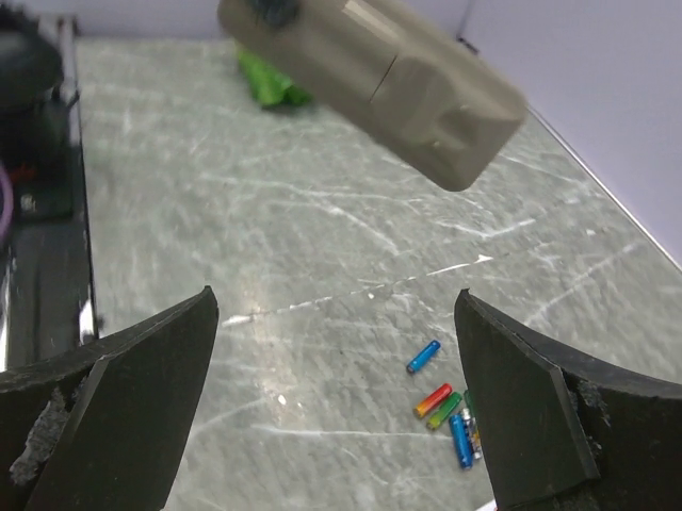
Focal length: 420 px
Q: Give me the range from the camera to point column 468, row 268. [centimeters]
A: about 49.9 cm
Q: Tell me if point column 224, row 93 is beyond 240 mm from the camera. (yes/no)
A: yes
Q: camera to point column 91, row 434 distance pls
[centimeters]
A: about 8.0 cm
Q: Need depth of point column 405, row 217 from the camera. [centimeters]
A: about 52.8 cm
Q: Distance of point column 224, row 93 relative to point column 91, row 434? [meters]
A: about 0.598 m
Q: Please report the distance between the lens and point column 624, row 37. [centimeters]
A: about 61.6 cm
